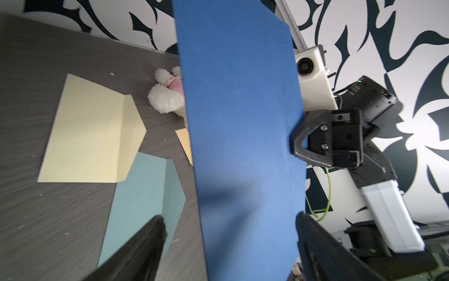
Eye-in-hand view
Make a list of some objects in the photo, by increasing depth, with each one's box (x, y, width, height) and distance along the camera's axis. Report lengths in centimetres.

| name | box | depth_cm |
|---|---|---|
| yellow envelope | [38, 74, 108, 109] | 34.1 |
| light blue envelope | [98, 152, 88, 115] | 39.0 |
| white plush toy | [148, 66, 39, 62] | 42.1 |

